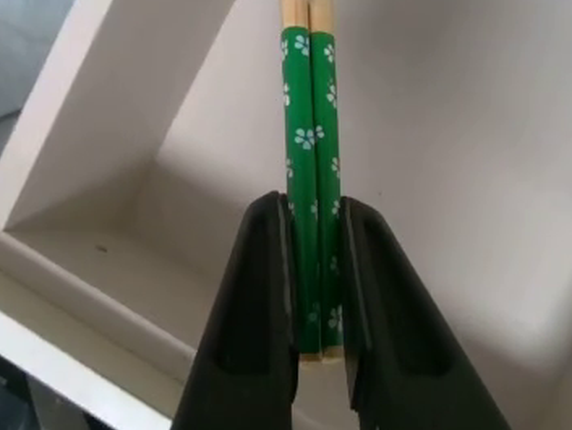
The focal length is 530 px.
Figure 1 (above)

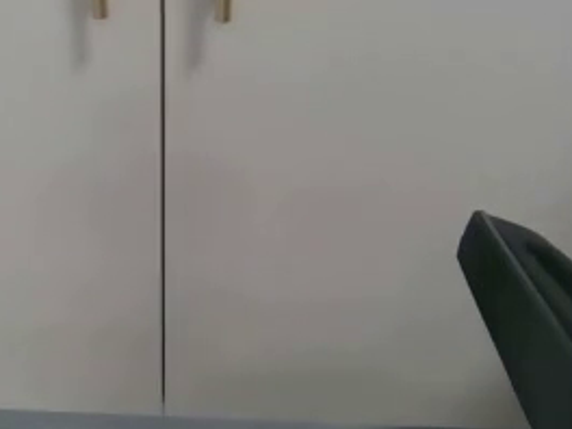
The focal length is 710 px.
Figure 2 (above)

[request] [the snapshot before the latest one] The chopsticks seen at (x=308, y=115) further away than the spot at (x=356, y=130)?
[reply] No
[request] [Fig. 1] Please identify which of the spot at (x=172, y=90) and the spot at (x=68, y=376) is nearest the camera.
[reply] spot at (x=68, y=376)
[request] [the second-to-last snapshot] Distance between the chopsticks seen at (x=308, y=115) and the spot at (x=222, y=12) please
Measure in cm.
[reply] 25.7
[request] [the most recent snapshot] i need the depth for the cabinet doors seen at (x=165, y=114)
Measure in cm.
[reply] 50.7
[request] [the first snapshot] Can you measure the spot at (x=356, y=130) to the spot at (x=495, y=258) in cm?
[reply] 13.0
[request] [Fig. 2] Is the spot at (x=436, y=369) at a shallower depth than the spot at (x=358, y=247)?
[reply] No
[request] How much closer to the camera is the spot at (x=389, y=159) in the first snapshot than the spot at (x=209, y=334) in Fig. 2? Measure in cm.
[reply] 26.9
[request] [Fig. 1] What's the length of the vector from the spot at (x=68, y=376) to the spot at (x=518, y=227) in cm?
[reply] 29.3
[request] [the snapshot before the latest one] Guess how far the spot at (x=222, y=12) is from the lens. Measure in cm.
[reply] 36.8
